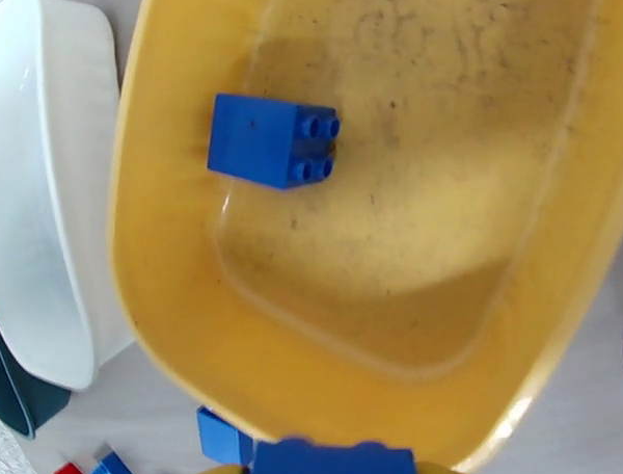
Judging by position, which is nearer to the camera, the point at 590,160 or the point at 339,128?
the point at 590,160

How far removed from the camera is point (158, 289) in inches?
7.02

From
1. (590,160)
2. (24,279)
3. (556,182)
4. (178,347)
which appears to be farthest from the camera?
(24,279)

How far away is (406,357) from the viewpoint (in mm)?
181

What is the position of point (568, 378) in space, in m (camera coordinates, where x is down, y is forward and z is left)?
(0.059, 0.155, -0.109)

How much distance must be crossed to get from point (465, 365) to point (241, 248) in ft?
0.378

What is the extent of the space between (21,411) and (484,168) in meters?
0.480

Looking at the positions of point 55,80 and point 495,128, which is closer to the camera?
point 495,128

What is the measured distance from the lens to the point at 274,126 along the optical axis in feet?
0.499

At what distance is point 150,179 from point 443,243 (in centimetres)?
11.9

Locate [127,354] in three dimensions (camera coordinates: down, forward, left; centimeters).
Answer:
(8.3, 28.8, 13.4)

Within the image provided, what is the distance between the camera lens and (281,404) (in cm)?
15.8

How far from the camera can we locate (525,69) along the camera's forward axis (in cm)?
13.6

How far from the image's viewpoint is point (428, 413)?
155 mm

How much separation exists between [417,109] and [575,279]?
90mm

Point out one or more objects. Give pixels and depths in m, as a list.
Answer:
- yellow tray (161, 259): 0.181 m
- white tray (26, 207): 0.296 m

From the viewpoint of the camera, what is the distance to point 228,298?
0.203 metres

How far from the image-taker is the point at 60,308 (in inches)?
11.84
